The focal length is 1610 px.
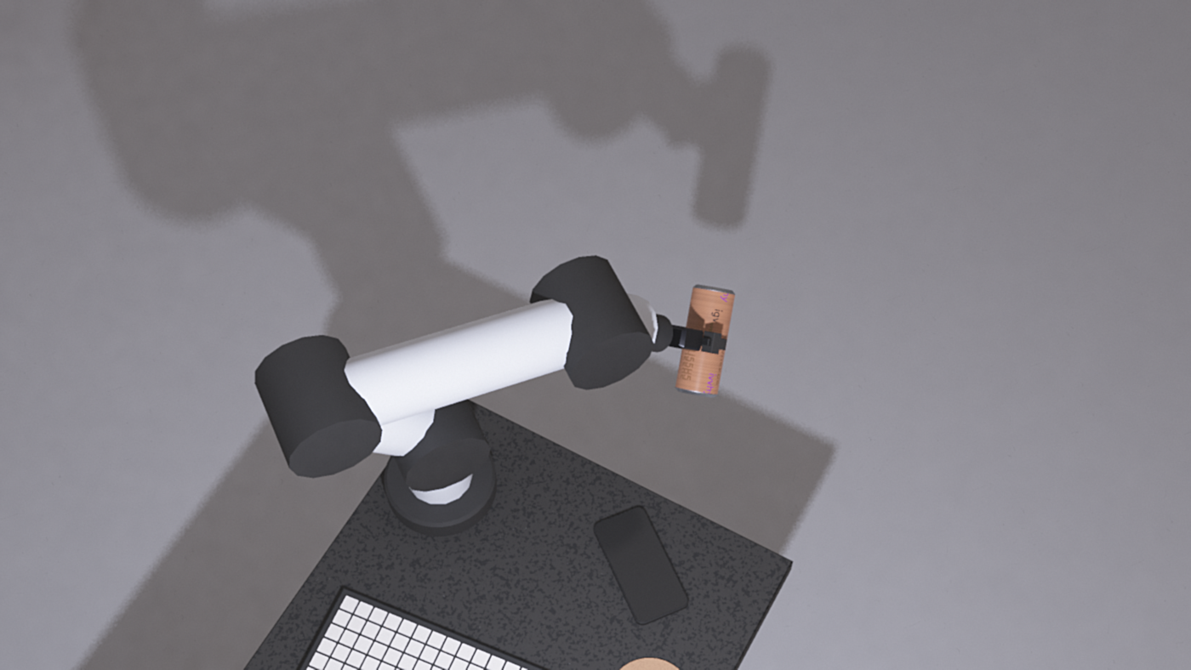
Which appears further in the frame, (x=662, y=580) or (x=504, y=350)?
(x=662, y=580)

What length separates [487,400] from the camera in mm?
2772

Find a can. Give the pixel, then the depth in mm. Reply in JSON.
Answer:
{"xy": [708, 318], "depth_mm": 1959}

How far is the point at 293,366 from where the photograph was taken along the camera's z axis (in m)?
1.683

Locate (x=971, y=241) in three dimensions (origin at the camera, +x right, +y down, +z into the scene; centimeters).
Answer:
(68.7, -17.0, 293.9)

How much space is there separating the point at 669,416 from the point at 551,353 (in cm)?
100.6

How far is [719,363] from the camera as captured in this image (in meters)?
1.970

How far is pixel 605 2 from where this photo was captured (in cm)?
324.8

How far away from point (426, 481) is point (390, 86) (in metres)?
1.470

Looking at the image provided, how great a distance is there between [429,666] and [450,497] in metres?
0.203

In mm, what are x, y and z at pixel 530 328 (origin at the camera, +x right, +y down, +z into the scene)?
(-71, -7, 1763)

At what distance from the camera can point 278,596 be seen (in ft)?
8.490

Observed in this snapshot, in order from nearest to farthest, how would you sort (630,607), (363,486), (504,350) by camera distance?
1. (504,350)
2. (630,607)
3. (363,486)

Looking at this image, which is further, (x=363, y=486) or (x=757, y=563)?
(x=363, y=486)

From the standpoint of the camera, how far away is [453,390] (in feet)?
5.697

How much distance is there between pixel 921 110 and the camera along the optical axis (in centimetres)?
310.0

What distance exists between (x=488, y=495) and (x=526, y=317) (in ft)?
0.933

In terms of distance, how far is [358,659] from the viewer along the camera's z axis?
1.861 meters
